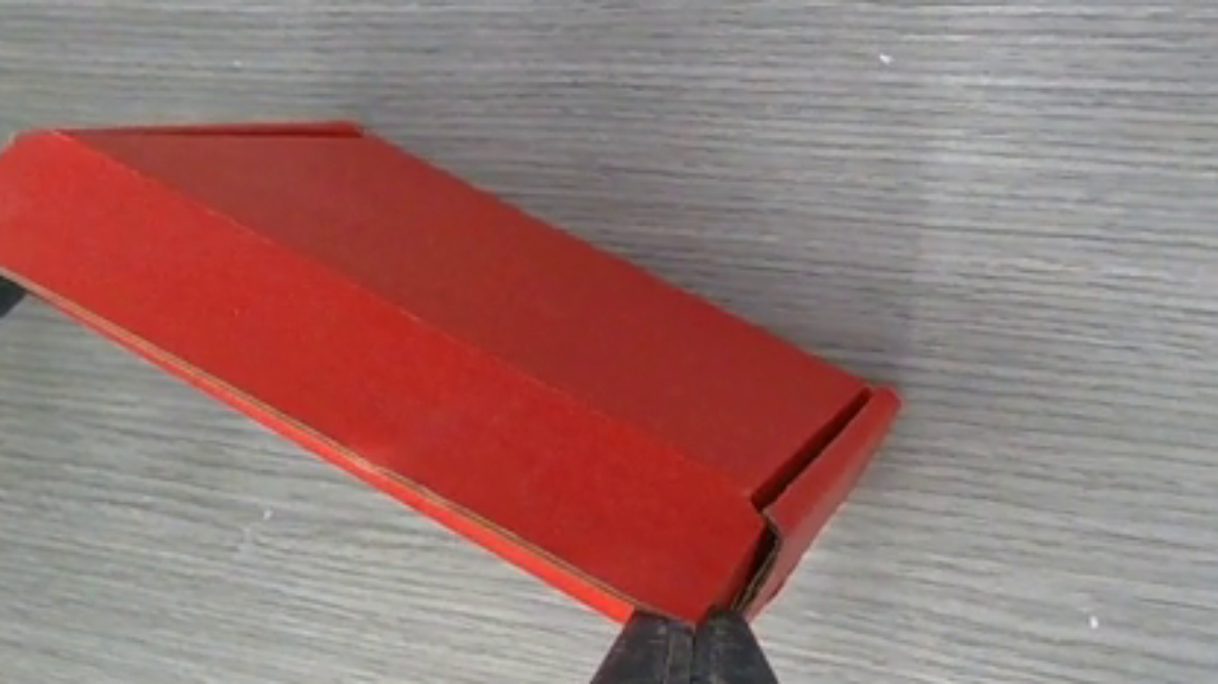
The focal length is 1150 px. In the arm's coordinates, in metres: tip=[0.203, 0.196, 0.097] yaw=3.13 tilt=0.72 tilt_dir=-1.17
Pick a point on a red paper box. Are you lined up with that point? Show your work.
Red paper box: at (594, 421)
Spot straight below the gripper: (839, 493)
Error right in the image ≈ -0.014 m
Error up in the image ≈ 0.026 m
Image right, in the arm's axes = (cos(yaw), sin(yaw)) = (cos(3.13), sin(3.13)) = (-1.000, 0.012)
Image up, in the arm's axes = (-sin(yaw), cos(yaw)) = (-0.012, -1.000)
Move = error right * image right + error up * image up = -0.014 * (-1.000, 0.012) + 0.026 * (-0.012, -1.000) = (0.014, -0.026) m
Goal = tip + move = (0.203, 0.196) + (0.014, -0.026) = (0.217, 0.170) m
Distance to move = sqrt(0.014^2 + (-0.026)^2) = 0.030 m
Lined up (within 0.02 m)? 0.030 >= 0.02, so no
